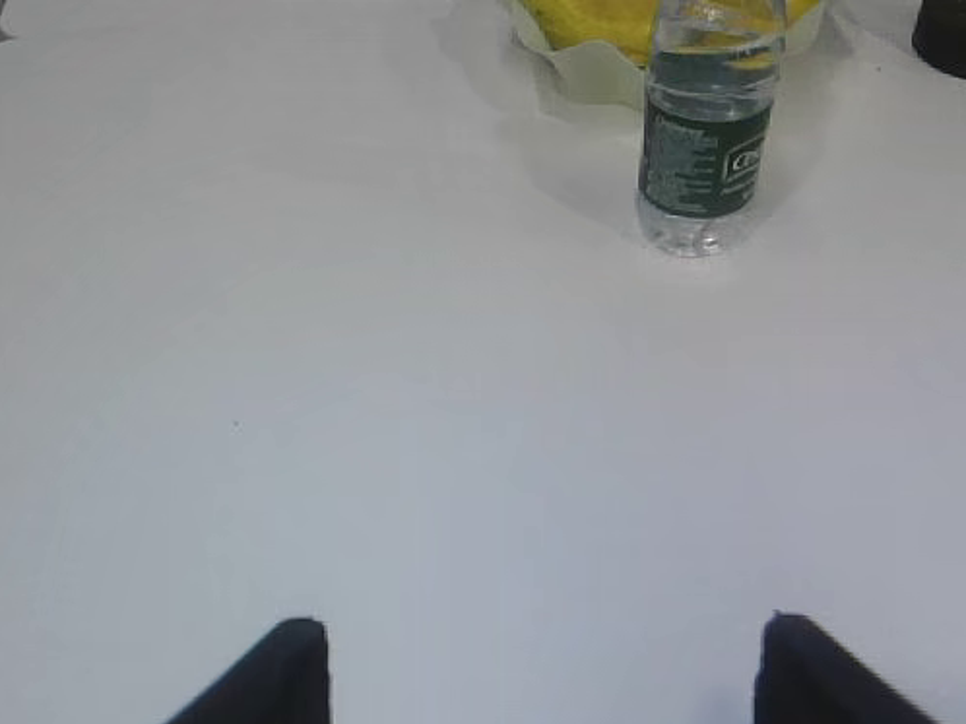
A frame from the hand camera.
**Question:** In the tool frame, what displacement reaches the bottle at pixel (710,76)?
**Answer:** 7.7 cm right, 6.8 cm up, 34.3 cm forward

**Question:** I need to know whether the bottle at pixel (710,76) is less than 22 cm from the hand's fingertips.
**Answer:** no

